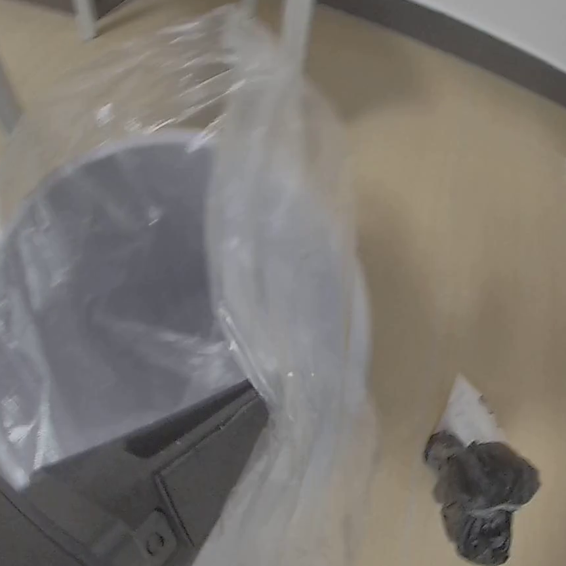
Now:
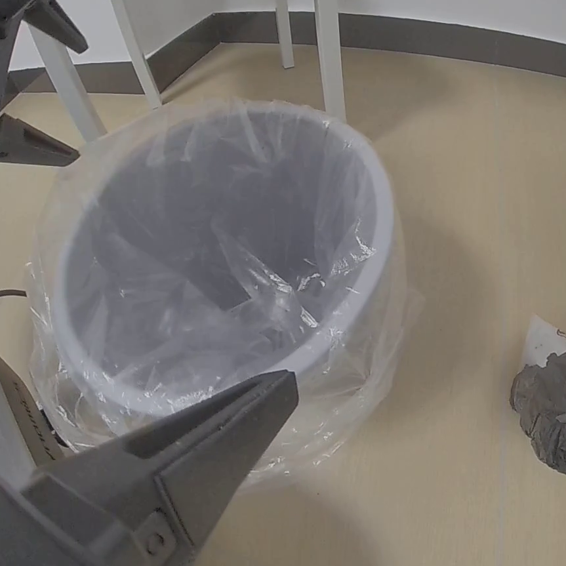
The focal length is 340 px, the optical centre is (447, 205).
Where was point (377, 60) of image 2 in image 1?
[349, 27]
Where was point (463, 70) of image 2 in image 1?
[437, 63]
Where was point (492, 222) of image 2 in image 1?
[434, 256]
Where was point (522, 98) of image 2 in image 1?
[491, 112]
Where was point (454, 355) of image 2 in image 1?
[374, 401]
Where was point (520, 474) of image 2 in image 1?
[423, 520]
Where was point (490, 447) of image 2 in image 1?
[399, 495]
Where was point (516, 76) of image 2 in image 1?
[491, 83]
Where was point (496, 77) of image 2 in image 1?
[470, 80]
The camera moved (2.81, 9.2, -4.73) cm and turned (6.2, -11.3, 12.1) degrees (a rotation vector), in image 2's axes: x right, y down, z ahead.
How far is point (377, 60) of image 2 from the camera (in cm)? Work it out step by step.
In image 1: (349, 27)
Lens distortion: too large to triangulate
Depth by eye ≈ 80.7 cm
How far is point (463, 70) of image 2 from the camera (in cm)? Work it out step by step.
In image 1: (437, 63)
Lens distortion: too large to triangulate
Depth by eye ≈ 82.4 cm
